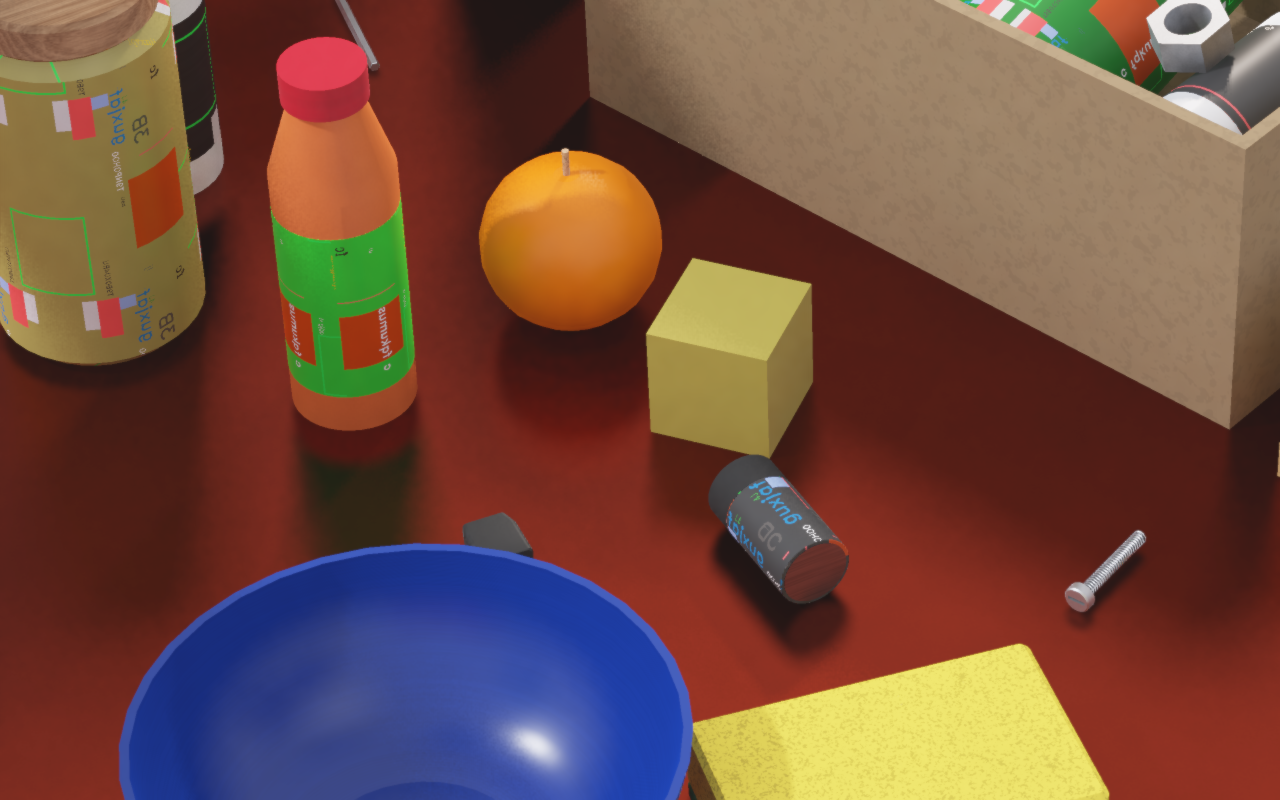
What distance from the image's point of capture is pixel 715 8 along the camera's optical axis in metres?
1.666

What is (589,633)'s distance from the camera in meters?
1.456

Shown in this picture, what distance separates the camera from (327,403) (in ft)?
5.241

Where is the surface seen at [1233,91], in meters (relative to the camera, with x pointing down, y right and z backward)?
(-0.106, 0.204, -1.592)

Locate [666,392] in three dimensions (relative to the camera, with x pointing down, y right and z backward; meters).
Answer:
(-0.003, 0.009, -1.583)

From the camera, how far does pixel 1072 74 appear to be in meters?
1.550

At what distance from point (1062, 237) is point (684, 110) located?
0.180 meters

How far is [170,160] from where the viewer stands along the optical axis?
62.85 inches

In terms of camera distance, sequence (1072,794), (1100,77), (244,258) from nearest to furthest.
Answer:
(1072,794) → (1100,77) → (244,258)

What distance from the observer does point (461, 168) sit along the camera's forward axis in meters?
1.716

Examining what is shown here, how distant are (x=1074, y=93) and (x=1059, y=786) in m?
0.261

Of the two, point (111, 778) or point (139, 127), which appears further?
point (139, 127)

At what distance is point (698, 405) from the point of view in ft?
5.186

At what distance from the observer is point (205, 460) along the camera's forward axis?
1.595 meters

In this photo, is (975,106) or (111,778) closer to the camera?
(111,778)

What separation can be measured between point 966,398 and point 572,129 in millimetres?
213

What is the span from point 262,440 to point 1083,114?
304 mm
